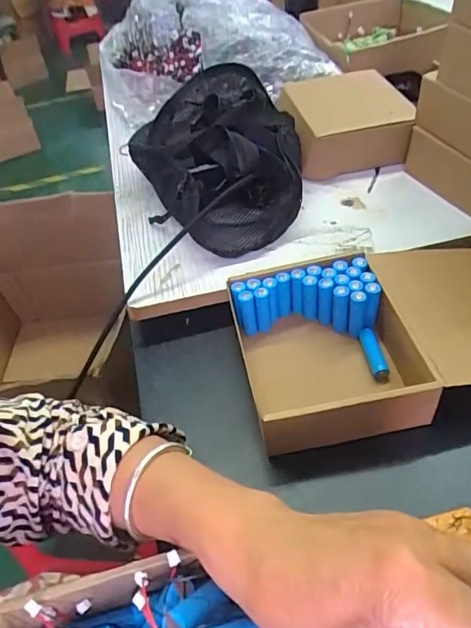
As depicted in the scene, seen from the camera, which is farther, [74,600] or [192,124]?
[192,124]

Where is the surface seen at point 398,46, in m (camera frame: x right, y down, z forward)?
(0.250, -0.411, 0.731)

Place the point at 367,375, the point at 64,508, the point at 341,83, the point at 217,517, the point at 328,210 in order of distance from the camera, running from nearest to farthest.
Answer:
the point at 217,517, the point at 64,508, the point at 367,375, the point at 328,210, the point at 341,83

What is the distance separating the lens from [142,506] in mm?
265

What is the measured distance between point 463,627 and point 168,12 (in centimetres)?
93.2

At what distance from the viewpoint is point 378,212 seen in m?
0.521

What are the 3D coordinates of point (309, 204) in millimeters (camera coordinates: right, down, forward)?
(86, -126, 550)

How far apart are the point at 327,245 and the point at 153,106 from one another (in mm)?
364

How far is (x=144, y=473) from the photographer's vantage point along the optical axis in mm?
278

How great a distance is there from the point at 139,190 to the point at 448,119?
38.3 cm

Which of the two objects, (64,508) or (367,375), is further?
(367,375)

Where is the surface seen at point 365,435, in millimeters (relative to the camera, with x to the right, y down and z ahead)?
(101, 95, 371)

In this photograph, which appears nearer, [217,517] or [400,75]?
[217,517]

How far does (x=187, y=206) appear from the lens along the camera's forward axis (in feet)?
1.658

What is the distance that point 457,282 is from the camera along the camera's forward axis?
17.35 inches

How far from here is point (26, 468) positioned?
29.4 cm

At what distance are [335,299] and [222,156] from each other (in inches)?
7.76

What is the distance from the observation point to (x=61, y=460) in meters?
0.310

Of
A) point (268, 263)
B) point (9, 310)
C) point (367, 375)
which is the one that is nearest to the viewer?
point (367, 375)

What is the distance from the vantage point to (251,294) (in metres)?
0.430

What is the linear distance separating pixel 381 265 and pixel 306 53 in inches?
16.18

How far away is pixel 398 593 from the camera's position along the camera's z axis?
0.163m

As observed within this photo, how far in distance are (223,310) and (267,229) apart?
10.6 cm
